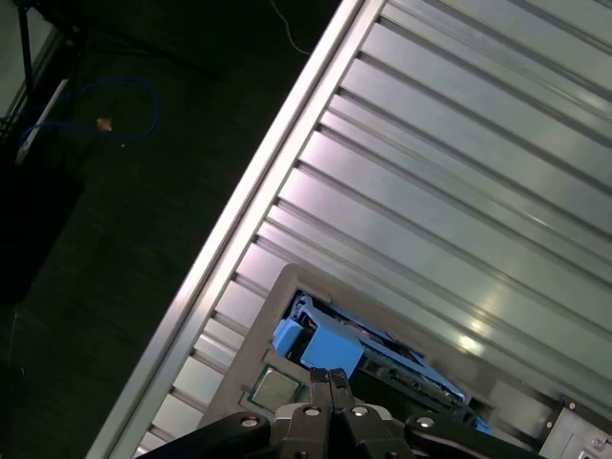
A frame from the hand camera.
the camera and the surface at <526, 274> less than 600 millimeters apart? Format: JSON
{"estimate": true}
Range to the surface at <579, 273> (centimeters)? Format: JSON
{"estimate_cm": 34.5}
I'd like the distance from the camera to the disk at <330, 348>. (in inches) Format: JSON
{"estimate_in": 7.5}
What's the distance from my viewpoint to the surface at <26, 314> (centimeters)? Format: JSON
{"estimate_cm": 115.2}
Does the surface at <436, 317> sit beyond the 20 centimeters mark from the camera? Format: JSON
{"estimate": true}
